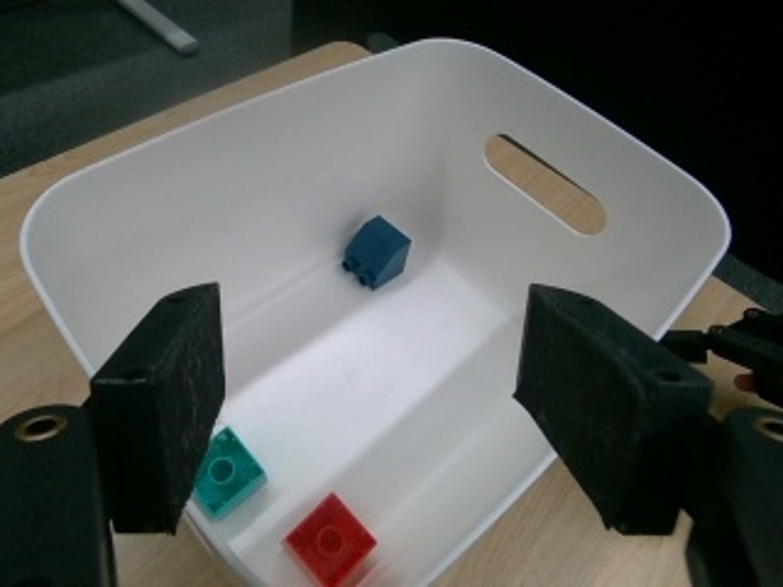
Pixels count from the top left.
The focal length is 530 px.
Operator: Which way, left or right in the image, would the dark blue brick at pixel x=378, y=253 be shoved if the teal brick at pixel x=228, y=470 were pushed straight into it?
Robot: right
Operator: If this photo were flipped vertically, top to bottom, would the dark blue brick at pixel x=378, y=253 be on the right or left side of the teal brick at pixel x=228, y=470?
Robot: right
